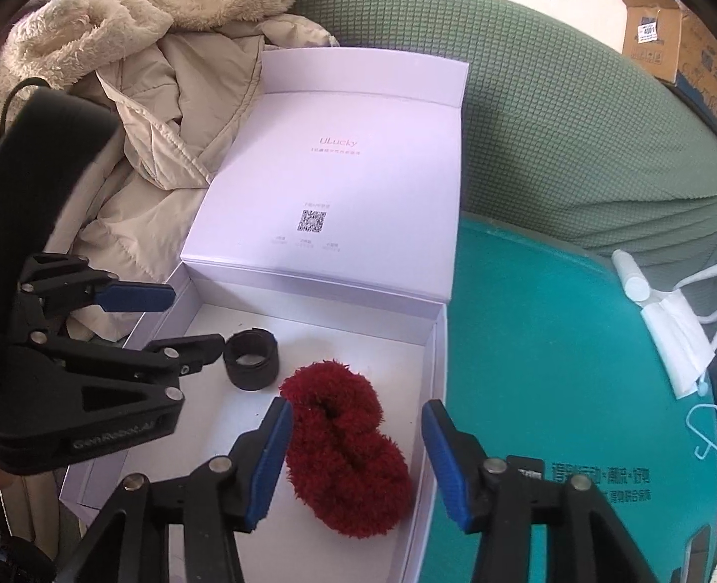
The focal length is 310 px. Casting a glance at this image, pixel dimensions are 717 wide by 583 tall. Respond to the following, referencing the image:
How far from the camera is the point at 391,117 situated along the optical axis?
0.892ft

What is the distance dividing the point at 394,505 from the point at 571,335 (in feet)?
0.834

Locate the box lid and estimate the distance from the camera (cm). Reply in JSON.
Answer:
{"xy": [359, 178], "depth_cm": 24.6}

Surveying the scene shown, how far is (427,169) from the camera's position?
24.7 cm

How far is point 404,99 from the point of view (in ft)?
0.927

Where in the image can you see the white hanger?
(716, 448)

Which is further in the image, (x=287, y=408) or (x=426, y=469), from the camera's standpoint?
(x=426, y=469)

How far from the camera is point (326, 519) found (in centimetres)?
13.2

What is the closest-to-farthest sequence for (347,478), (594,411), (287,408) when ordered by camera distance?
1. (287,408)
2. (347,478)
3. (594,411)

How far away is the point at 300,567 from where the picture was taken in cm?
13.3

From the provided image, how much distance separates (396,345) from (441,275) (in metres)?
0.071

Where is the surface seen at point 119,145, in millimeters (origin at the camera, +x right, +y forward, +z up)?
(-240, 218, 158)

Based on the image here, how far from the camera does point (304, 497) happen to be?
139 mm

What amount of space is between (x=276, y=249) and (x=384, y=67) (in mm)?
223

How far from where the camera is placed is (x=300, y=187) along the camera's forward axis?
24.6 cm

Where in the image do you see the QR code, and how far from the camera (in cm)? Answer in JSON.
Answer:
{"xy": [312, 220], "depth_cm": 23.5}

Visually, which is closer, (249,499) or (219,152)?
(249,499)

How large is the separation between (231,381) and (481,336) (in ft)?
0.709

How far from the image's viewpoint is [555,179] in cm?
35.5

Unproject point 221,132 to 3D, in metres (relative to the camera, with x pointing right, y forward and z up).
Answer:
(-0.142, 0.272, 0.172)
